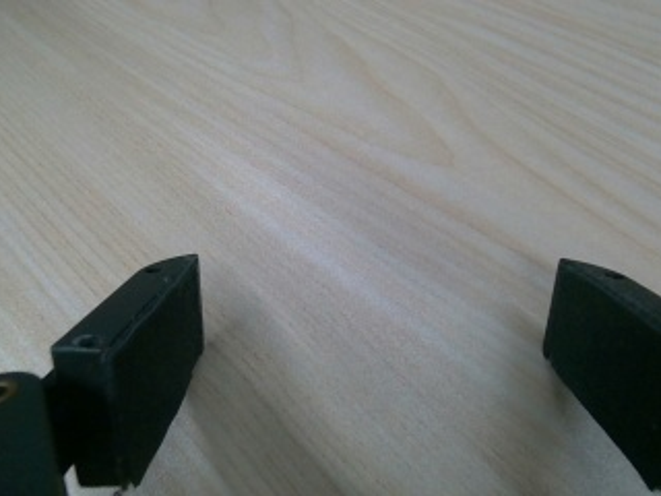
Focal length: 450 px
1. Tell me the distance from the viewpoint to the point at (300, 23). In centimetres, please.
16.1 cm
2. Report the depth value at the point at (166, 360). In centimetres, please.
7.3 cm
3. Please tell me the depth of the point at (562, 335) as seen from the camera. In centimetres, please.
8.3 cm
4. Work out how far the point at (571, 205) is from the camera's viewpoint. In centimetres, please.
12.3 cm
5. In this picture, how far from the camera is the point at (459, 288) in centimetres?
11.1 cm
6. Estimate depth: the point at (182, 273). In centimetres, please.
8.0 cm
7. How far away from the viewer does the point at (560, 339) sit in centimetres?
8.4 cm
